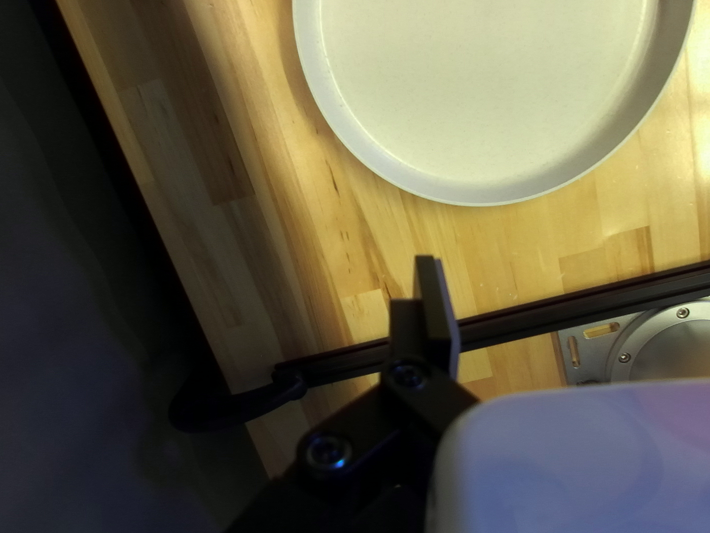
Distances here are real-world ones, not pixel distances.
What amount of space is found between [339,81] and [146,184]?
0.165 meters

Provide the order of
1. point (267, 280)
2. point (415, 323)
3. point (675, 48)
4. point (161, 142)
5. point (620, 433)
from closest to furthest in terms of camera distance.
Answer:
point (620, 433)
point (415, 323)
point (675, 48)
point (161, 142)
point (267, 280)

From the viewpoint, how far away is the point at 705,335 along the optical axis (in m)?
0.367

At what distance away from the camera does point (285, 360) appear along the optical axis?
1.464ft

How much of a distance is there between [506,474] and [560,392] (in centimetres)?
1.7

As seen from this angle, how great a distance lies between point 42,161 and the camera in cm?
46.0

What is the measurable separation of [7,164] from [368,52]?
0.970 feet

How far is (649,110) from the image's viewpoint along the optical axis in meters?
0.343

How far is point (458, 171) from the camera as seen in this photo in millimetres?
379

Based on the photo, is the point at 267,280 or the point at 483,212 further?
the point at 267,280

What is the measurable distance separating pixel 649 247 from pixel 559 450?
1.255 ft

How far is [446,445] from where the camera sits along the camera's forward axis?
7.5 centimetres

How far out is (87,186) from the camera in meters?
0.491

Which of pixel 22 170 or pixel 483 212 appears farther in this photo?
pixel 22 170

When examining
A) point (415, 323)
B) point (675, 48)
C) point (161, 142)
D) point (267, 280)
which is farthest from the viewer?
point (267, 280)

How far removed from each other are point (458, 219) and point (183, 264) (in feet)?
0.717

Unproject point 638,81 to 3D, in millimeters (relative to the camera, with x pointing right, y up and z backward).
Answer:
(189, 123, -348)

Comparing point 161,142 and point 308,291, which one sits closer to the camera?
point 161,142

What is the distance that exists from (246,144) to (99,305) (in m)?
0.214

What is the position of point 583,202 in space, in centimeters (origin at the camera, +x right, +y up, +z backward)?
(17.0, 4.7, -38.5)

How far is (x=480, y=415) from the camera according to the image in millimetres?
75

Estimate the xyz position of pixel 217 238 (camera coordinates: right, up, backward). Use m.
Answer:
(-0.107, 0.022, -0.413)

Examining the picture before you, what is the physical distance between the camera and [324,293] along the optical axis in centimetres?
42.3
